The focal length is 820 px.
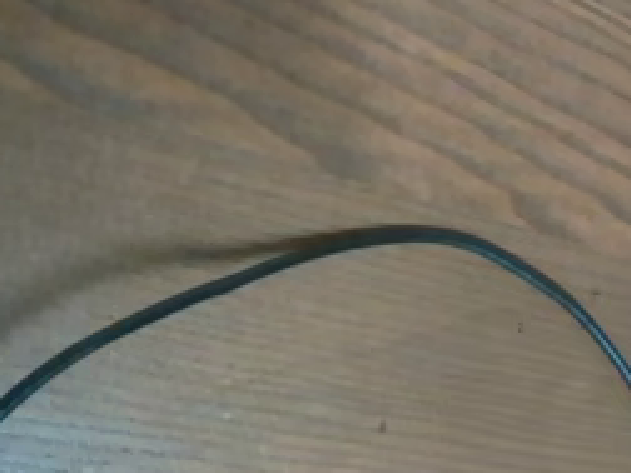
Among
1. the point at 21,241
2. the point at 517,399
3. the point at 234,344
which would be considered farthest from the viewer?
the point at 517,399

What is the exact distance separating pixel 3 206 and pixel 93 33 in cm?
5.6

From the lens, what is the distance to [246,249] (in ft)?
0.84

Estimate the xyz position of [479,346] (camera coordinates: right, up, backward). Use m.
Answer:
(0.059, -0.040, -0.296)

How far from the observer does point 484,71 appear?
29.6 centimetres

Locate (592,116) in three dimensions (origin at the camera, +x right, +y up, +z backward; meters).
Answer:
(0.107, 0.046, -0.319)

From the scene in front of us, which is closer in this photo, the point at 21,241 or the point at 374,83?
the point at 21,241

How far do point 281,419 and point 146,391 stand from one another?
0.05 meters

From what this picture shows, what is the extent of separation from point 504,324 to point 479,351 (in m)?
0.01

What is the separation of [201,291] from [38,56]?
0.272ft

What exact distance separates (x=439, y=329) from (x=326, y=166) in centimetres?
7.1

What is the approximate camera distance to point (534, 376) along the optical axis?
307 millimetres

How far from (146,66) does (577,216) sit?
17.3 cm

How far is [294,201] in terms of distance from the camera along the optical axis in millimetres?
264

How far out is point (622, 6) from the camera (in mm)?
325

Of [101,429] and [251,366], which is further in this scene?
[251,366]

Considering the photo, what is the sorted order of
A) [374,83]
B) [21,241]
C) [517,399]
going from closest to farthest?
[21,241]
[374,83]
[517,399]

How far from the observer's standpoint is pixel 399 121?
0.28m

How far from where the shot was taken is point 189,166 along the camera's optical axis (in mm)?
248

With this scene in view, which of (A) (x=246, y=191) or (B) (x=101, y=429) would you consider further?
(A) (x=246, y=191)

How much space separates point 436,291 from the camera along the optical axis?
11.32 inches

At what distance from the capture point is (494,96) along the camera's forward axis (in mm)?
298

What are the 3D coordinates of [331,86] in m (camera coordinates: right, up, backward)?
(0.005, 0.049, -0.270)
